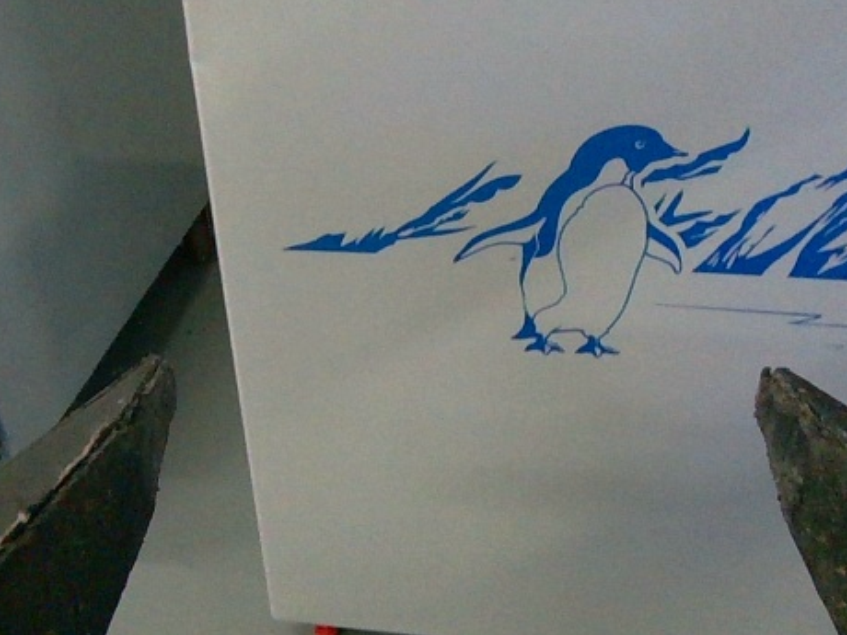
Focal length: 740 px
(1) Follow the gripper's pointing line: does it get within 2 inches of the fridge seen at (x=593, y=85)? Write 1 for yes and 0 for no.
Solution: 0
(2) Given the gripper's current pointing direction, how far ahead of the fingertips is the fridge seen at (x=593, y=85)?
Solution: 8.0 inches.
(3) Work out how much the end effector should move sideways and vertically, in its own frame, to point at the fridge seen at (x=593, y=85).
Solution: Right by 2.7 inches, down by 1.0 inches.
